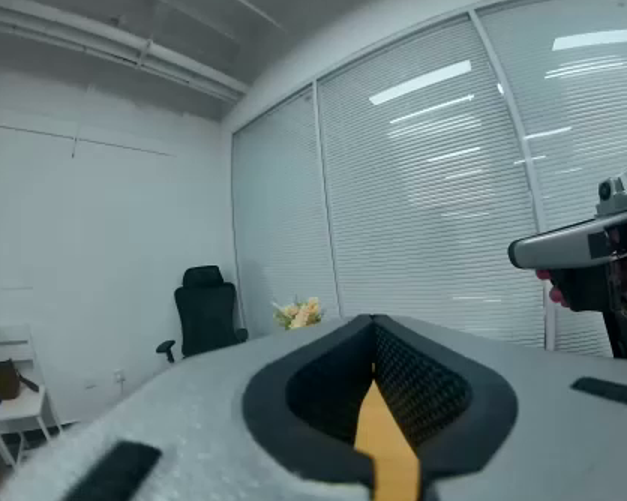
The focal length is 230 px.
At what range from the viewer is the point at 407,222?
105.8cm

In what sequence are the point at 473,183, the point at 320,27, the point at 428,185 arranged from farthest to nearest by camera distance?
the point at 320,27 → the point at 428,185 → the point at 473,183

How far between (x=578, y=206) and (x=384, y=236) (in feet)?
3.069

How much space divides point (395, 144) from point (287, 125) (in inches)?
36.37

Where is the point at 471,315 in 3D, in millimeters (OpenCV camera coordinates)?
(713, 338, 893)

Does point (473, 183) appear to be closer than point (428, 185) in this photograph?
Yes

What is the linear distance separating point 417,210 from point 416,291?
1.357 feet

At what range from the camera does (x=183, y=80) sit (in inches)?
62.54

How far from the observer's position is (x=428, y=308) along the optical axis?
1.034m

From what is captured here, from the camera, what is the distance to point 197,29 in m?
1.726

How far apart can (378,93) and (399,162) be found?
0.463m

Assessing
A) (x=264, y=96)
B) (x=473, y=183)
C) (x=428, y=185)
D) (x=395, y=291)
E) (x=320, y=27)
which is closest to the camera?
(x=473, y=183)

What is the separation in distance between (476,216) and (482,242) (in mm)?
121

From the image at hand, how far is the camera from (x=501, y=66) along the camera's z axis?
0.597 meters

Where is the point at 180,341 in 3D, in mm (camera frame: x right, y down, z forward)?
(-1185, 817, 1953)

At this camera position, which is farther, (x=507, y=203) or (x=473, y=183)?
(x=473, y=183)

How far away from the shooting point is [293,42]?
4.923 ft

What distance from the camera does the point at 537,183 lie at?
619 millimetres

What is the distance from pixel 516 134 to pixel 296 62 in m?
1.712

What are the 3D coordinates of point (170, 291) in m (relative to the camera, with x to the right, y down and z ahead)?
(-1.246, 0.383, 1.933)

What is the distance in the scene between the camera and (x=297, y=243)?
1.578m

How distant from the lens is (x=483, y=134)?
29.27 inches

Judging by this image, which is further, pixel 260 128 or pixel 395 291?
pixel 260 128
